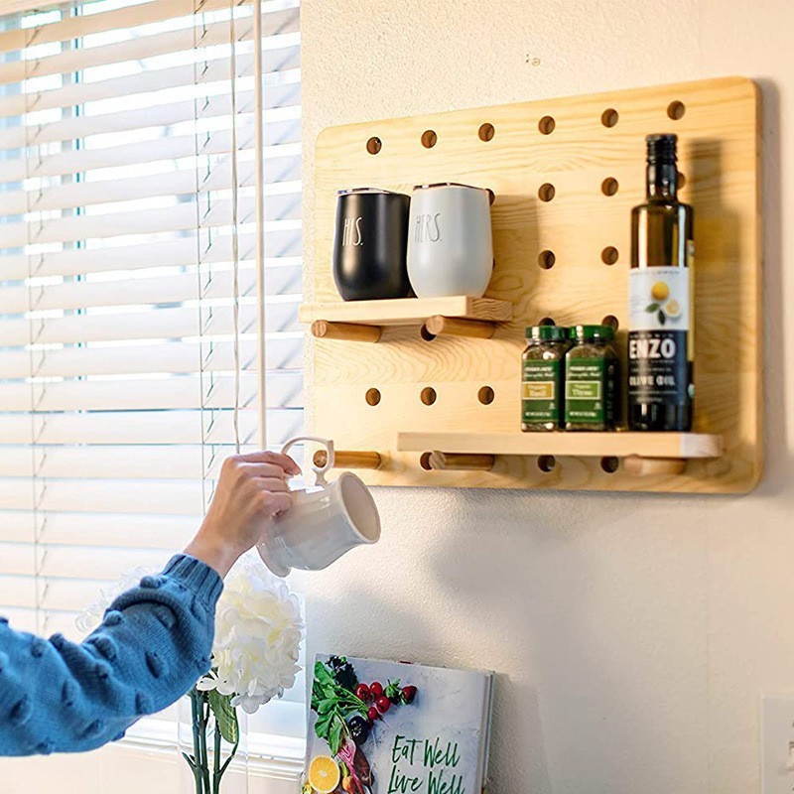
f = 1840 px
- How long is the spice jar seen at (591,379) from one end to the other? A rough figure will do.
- 0.1 m
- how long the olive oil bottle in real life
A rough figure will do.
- 0.3 m
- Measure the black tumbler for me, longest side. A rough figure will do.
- 0.1 m
